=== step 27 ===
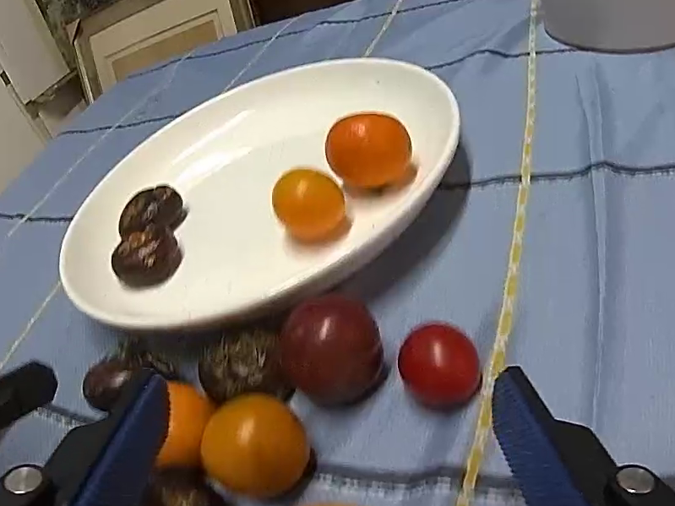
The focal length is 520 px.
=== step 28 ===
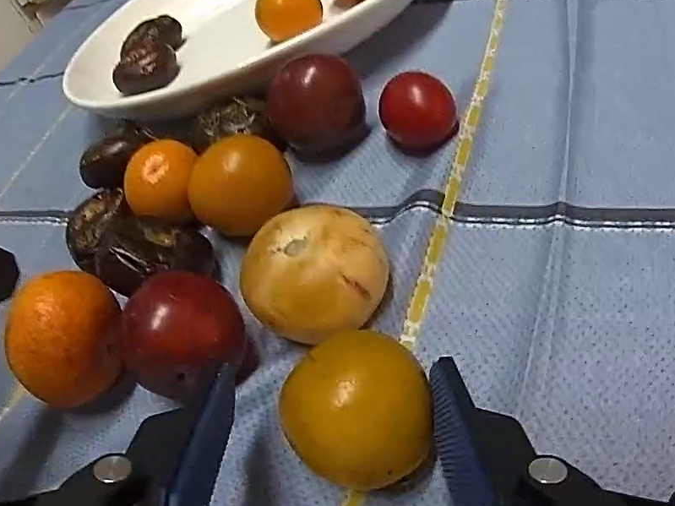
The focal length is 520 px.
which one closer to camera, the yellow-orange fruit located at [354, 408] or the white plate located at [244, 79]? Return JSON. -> {"estimate": "yellow-orange fruit"}
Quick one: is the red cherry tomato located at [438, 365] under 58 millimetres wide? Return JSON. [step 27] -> {"estimate": true}
